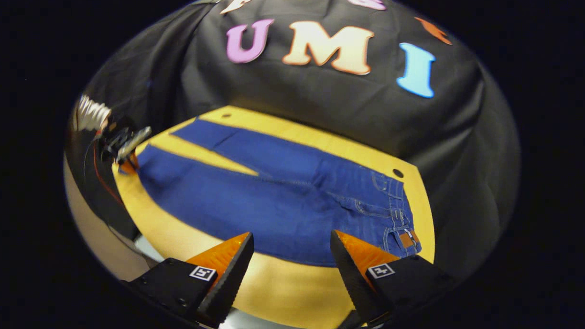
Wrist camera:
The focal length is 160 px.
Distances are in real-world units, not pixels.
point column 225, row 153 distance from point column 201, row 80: 63.0 cm
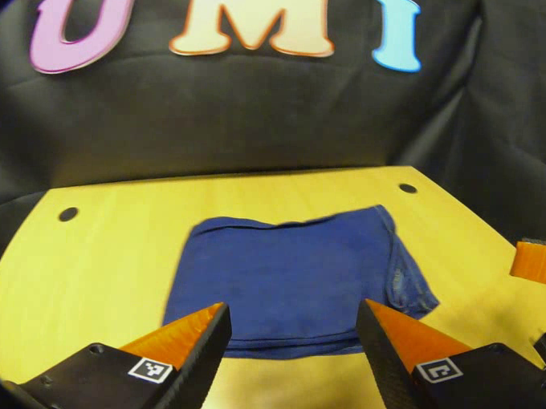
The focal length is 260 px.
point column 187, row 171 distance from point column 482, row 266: 68.4 cm
